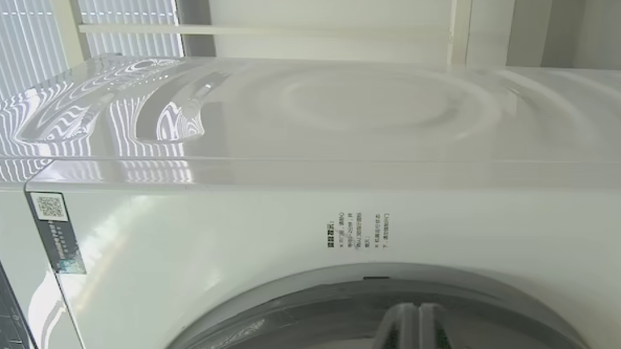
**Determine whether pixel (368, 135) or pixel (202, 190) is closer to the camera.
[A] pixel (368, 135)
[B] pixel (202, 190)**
B

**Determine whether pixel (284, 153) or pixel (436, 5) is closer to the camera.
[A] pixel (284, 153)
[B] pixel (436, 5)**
A

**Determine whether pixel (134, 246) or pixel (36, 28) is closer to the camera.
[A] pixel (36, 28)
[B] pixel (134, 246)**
B

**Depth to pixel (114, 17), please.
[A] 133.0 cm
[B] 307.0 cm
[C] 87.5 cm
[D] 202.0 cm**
A

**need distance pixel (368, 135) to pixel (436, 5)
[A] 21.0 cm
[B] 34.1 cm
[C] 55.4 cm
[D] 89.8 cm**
D

